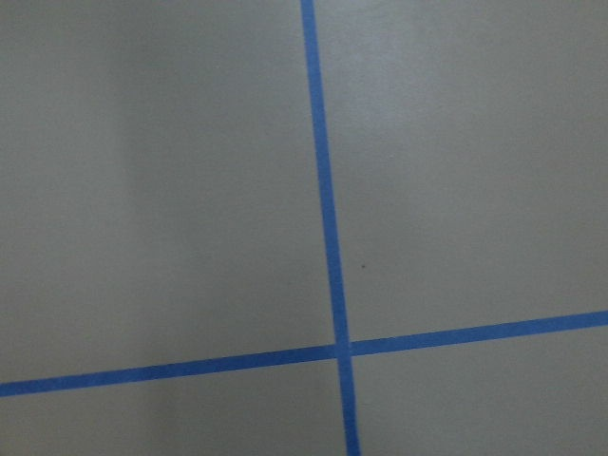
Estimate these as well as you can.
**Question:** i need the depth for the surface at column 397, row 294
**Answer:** 31.3cm

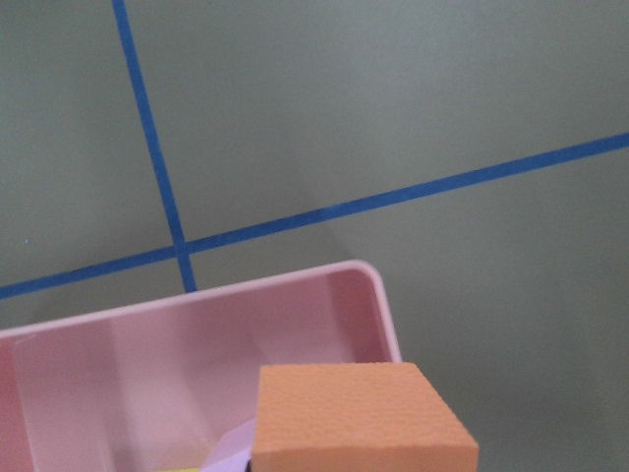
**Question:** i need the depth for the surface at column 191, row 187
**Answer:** 36.7cm

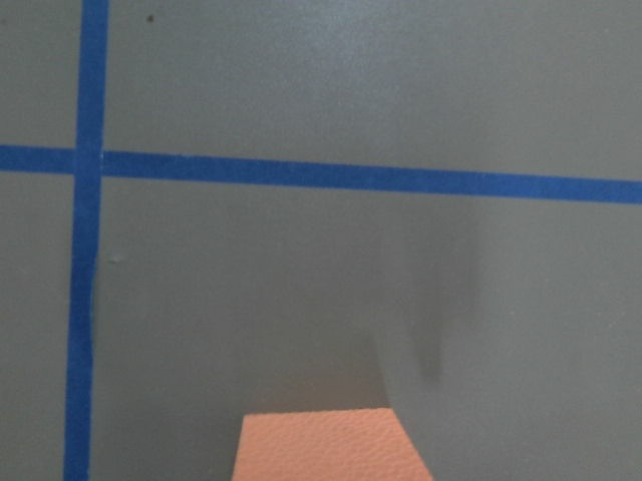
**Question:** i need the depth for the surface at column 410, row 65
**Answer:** 19.0cm

